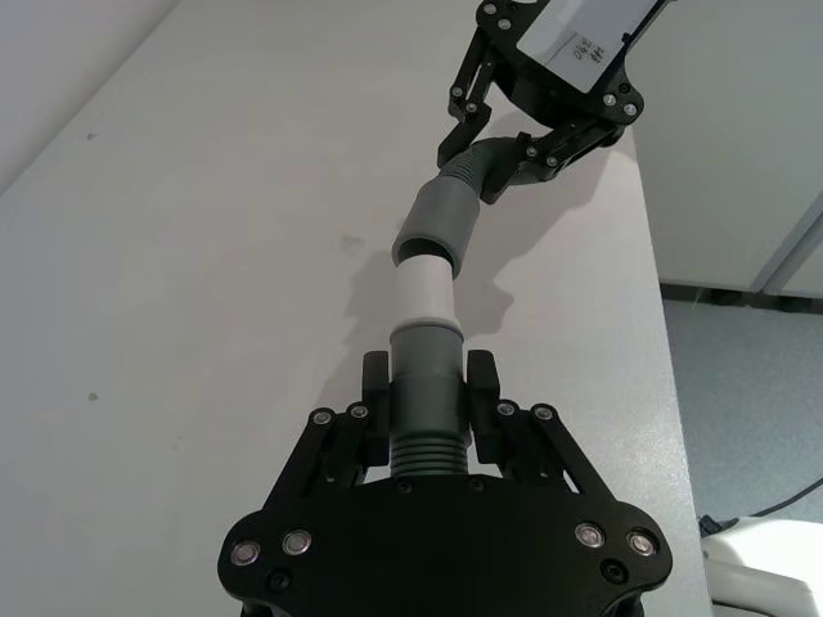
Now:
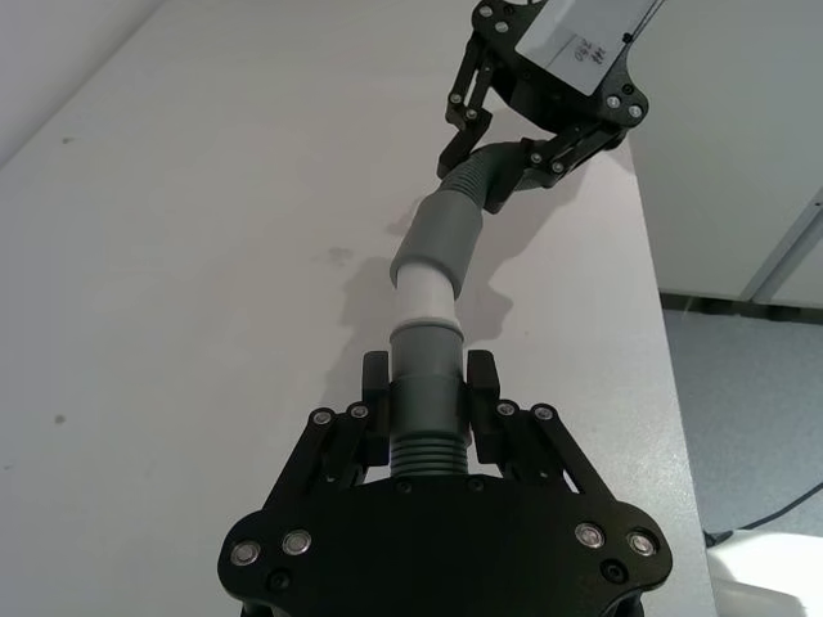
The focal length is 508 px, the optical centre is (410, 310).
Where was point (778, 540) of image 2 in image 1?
[784, 526]
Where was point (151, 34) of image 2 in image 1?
[164, 35]
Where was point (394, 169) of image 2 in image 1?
[401, 165]
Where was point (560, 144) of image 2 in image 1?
[555, 139]
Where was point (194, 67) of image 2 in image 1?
[207, 68]
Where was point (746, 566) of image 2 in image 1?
[753, 551]
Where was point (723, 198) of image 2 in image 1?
[731, 189]
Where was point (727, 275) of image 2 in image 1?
[736, 266]
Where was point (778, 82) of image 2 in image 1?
[786, 72]
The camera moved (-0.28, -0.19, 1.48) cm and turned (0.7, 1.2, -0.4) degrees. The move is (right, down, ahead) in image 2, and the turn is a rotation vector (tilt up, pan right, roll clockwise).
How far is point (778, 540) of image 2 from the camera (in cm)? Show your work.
Same point in image 1: (784, 526)
Lens distortion: small
Corrected for the turn = (784, 526) rotated by (-0.7, -1.2, 0.4) degrees = (768, 533)
Parallax in x = 768 - 778 = -10 px
Pixels from centre = 768 - 410 = 358 px
Depth = (focal length · move right - pixels from centre · move ahead) / parallax = (508 · (-0.28) - 358 · 1.48) / (-10) = (-142.24 - 529.84) / (-10) = -672.08 / (-10) = 67.2 cm
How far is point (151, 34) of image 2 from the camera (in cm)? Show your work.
Same point in image 1: (164, 35)
Lens distortion: small
Corrected for the turn = (164, 35) rotated by (-0.7, -1.2, 0.4) degrees = (154, 38)
Parallax in y = 38 - 34 = 4 px, too small to triangulate
Depth ≈ 59.7 cm
